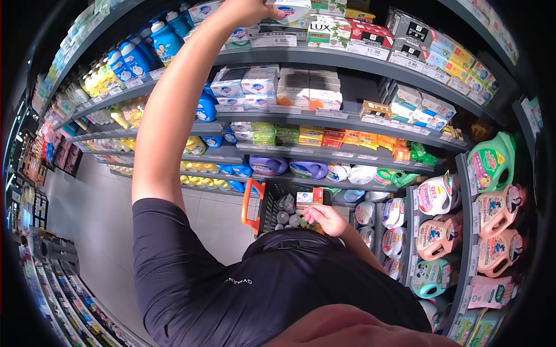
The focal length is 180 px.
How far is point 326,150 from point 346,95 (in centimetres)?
27.4

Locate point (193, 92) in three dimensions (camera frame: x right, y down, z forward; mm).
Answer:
(-111, -107, 205)

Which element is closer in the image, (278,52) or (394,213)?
(278,52)

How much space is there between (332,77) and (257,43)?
31.5 centimetres

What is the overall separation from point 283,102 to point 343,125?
10.40 inches

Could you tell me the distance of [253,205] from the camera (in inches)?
62.48

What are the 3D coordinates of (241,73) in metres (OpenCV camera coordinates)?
(-0.106, -0.302, 0.479)

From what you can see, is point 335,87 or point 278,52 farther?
point 335,87

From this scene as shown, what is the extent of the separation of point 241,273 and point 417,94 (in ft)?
2.273

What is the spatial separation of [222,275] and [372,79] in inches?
32.38

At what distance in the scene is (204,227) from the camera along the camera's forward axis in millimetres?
1591

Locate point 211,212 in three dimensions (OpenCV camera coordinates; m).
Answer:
(-0.627, 0.392, 1.633)

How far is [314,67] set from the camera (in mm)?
543

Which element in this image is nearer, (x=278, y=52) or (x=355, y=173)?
(x=278, y=52)

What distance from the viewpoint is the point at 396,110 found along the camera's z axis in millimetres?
483

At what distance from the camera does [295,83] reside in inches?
20.24

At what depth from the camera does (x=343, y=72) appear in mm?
586

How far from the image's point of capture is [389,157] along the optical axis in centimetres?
74.6

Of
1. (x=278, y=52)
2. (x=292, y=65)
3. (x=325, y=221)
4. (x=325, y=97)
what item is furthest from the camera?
(x=292, y=65)

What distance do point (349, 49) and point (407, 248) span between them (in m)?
0.892

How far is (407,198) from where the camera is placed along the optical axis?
0.709 meters

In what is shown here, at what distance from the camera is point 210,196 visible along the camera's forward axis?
1703mm

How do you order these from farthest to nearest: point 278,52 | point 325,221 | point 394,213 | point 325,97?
point 394,213, point 325,97, point 325,221, point 278,52
